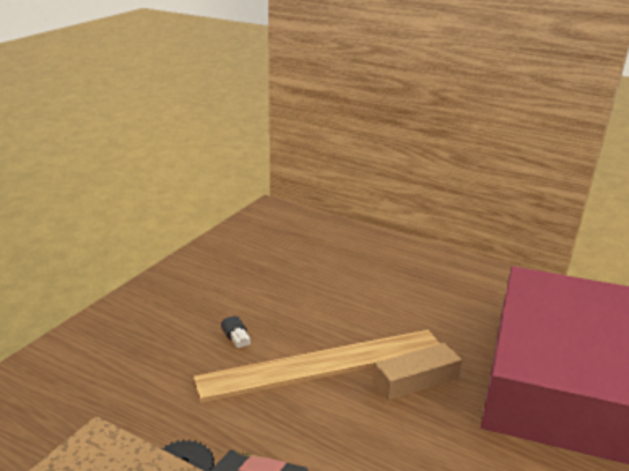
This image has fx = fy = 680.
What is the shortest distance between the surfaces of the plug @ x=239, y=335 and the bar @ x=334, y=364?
26 millimeters

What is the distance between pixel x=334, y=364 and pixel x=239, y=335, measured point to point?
83 millimeters

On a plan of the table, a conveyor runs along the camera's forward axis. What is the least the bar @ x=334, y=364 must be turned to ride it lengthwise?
69°

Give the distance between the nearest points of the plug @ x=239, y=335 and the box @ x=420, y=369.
108 millimeters

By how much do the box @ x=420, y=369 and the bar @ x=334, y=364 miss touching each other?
10 millimeters

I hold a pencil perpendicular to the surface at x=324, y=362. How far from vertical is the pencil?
1°

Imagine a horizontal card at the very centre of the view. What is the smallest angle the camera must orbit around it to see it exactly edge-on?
28°

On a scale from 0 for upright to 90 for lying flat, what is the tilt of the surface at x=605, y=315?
90°

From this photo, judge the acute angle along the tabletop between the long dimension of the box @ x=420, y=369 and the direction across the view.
26°

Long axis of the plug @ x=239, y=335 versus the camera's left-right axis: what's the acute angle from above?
64°

